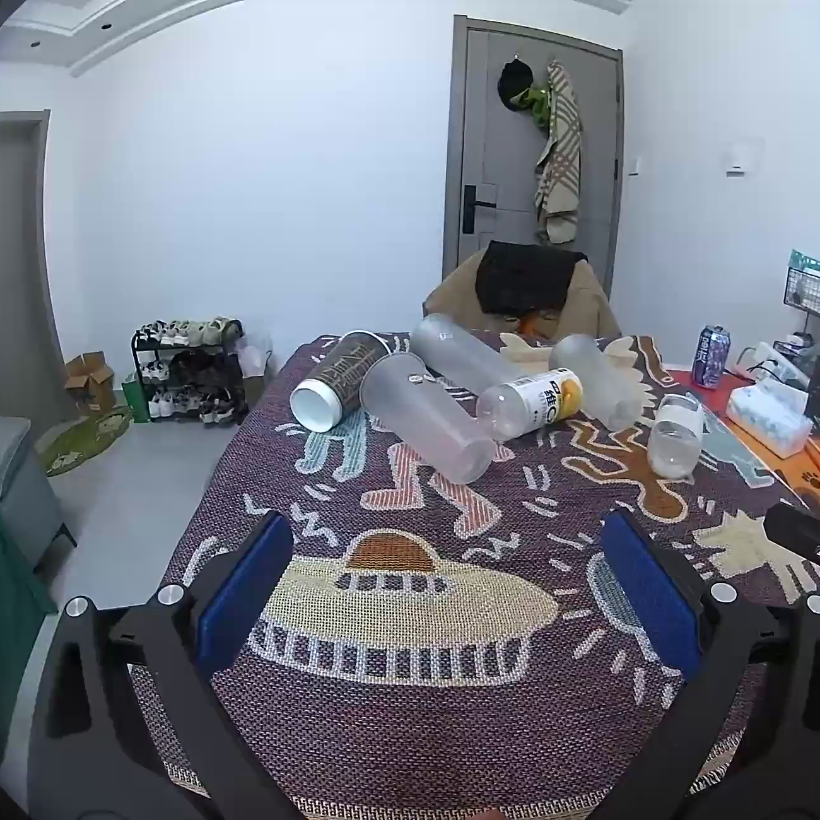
(1) Quick check: how far is the yellow-labelled bottle at x=532, y=404 from the shoe rack at x=191, y=373, in millimetres? Use a full sentence.
Solution: Taking depth into account, the yellow-labelled bottle and the shoe rack are 1876 mm apart.
(2) Camera-to-dark paper cup range, in millimetres? Use a full sentence.
Solution: Relative to the camera, the dark paper cup sits at a depth of 422 mm.
(3) Estimate depth: the yellow-labelled bottle. Measure in millimetres. Use a full sentence.
Solution: The distance from the camera to the yellow-labelled bottle is 416 mm.
(4) How wide does the dark paper cup measure, in millimetres? Use a full sentence.
Solution: The physical width of the dark paper cup comes out to 60 mm.
(5) From this vantage point, how far off is the patterned tablecloth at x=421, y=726, in millimetres? Use a full sentence.
Solution: Seen from the camera, the patterned tablecloth lies at a depth of 164 mm.
(6) Please compute the straight-line distance between the dark paper cup at x=336, y=385 and the patterned tablecloth. Measure in millimetres. Use a full sentence.
Solution: Going straight from the dark paper cup to the patterned tablecloth covers 346 mm.
